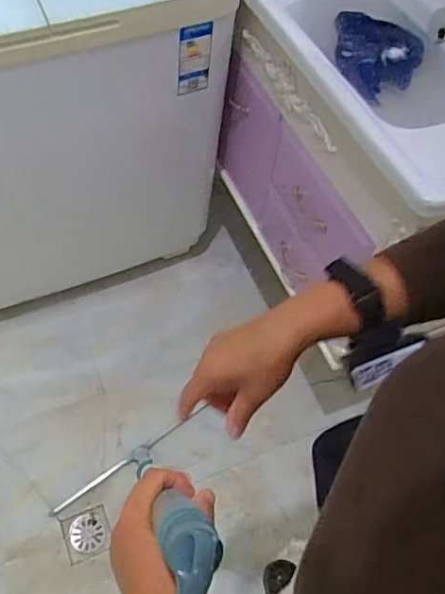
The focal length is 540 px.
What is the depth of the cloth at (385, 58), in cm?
97.3
